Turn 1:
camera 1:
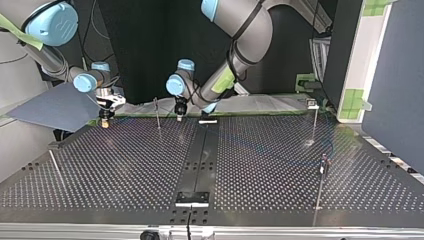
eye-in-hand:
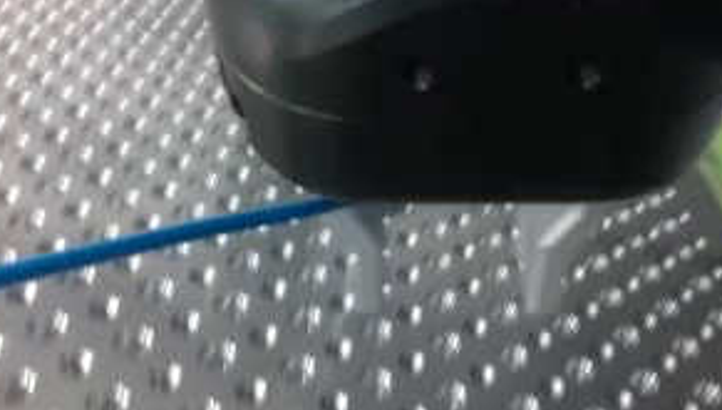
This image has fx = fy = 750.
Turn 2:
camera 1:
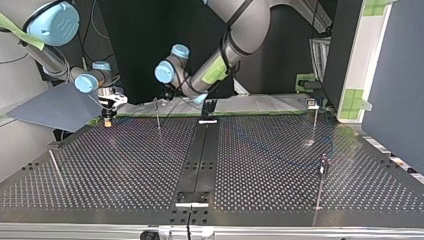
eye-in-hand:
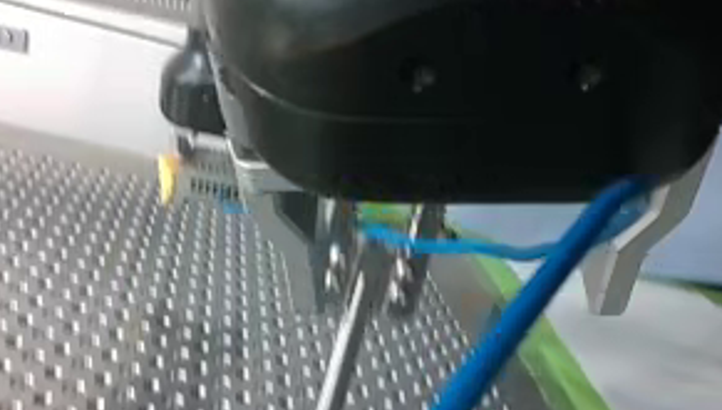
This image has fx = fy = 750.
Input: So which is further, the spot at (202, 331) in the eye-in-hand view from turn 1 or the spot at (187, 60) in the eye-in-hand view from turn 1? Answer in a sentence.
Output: Of the spot at (202, 331) in the eye-in-hand view from turn 1 and the spot at (187, 60) in the eye-in-hand view from turn 1, the one sitting further away is the spot at (187, 60) in the eye-in-hand view from turn 1.
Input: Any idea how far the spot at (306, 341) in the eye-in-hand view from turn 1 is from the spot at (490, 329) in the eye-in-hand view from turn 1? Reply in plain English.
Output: Straight-line distance, the spot at (306, 341) in the eye-in-hand view from turn 1 to the spot at (490, 329) in the eye-in-hand view from turn 1: 57 millimeters.
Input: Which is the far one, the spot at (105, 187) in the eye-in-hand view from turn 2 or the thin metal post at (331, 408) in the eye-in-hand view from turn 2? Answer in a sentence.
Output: Of the spot at (105, 187) in the eye-in-hand view from turn 2 and the thin metal post at (331, 408) in the eye-in-hand view from turn 2, the one farther from the camera is the spot at (105, 187) in the eye-in-hand view from turn 2.
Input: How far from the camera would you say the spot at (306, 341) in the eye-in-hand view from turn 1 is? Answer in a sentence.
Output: The depth of the spot at (306, 341) in the eye-in-hand view from turn 1 is 197 millimeters.
